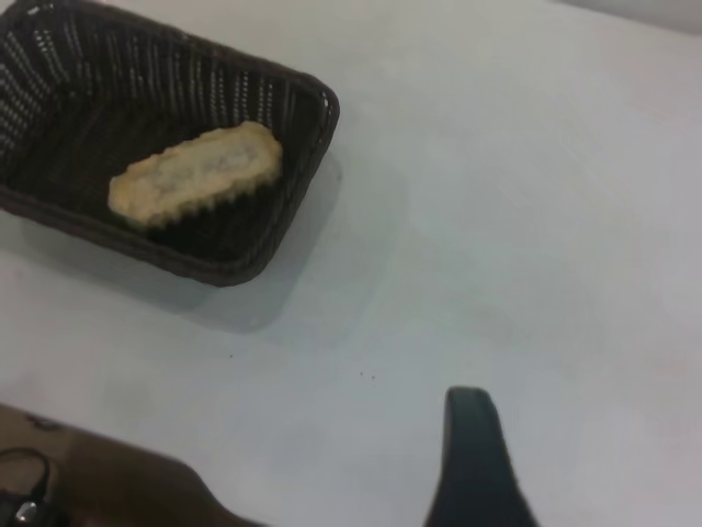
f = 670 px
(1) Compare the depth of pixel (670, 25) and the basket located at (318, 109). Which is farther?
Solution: Pixel (670, 25).
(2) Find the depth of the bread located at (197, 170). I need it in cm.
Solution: That's 53.6 centimeters.
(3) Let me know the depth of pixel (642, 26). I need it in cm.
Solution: The depth is 70.5 centimeters.
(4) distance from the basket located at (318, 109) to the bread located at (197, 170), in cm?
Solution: Roughly 10.8 centimeters.
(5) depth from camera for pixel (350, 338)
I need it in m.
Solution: 0.543 meters.
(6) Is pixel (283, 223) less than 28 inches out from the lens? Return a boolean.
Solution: True
